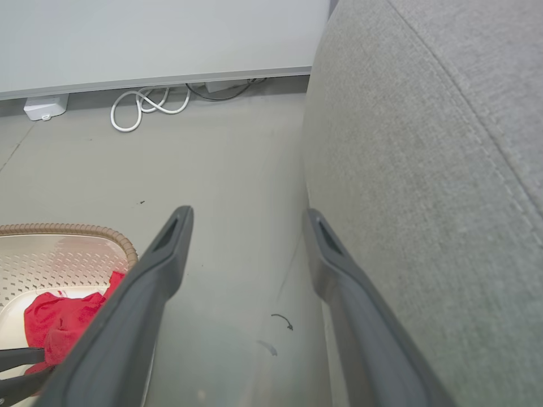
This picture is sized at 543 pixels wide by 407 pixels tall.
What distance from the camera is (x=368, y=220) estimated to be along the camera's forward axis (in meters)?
0.173

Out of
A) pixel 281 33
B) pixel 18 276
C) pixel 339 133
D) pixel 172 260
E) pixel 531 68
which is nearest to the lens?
pixel 172 260

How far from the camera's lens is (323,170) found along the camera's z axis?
275 millimetres

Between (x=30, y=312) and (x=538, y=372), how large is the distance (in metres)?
0.510

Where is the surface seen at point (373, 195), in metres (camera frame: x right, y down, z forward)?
(0.061, -0.005, 0.170)

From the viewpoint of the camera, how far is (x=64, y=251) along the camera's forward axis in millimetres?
322

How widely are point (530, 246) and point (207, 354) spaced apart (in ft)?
1.213

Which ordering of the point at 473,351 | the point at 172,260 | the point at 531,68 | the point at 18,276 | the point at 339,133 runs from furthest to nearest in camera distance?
the point at 18,276 > the point at 339,133 > the point at 531,68 > the point at 473,351 > the point at 172,260

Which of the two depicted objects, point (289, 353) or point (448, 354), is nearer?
point (448, 354)

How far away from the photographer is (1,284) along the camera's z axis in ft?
1.130

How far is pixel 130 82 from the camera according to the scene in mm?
614

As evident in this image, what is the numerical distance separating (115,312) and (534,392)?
0.399 ft

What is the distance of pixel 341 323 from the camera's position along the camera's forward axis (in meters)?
0.072

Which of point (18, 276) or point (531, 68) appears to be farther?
point (18, 276)

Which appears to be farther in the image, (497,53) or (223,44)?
(223,44)

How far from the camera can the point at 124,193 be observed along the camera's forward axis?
0.517 m

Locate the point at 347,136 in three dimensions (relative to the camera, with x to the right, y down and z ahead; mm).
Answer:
(58, -52, 217)

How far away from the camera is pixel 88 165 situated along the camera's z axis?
55.9cm

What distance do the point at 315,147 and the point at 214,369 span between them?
1.013 feet

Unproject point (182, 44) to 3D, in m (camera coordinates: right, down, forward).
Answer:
(-0.187, -0.336, 0.560)

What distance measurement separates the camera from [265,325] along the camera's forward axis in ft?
1.268

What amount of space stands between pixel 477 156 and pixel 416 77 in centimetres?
6.6

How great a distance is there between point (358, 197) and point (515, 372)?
118mm
